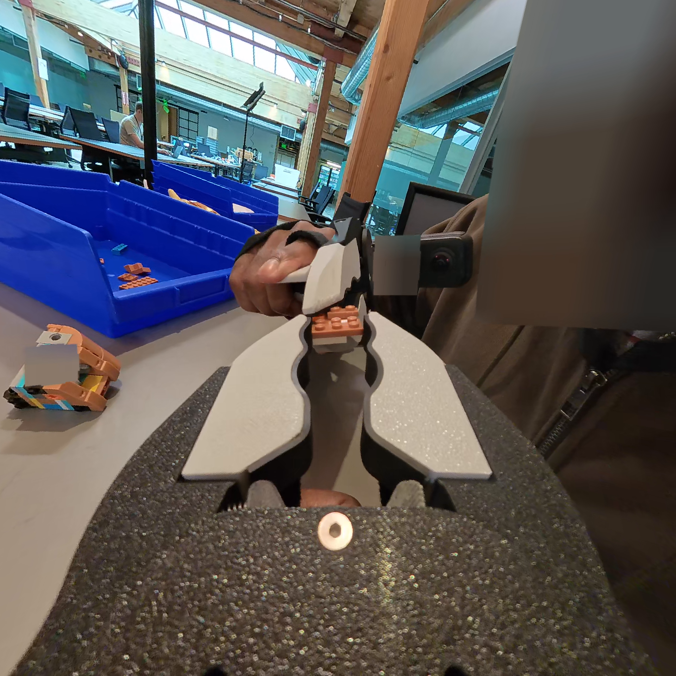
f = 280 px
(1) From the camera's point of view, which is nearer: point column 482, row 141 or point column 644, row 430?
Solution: point column 644, row 430
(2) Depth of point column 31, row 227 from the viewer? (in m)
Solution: 0.24 m
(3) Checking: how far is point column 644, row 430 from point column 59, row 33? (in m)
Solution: 8.63 m
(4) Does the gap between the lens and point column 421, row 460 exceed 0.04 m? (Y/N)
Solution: Y
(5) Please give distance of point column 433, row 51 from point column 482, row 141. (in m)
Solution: 2.25 m
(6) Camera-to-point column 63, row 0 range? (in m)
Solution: 4.47 m
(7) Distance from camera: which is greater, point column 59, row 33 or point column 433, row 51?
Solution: point column 59, row 33
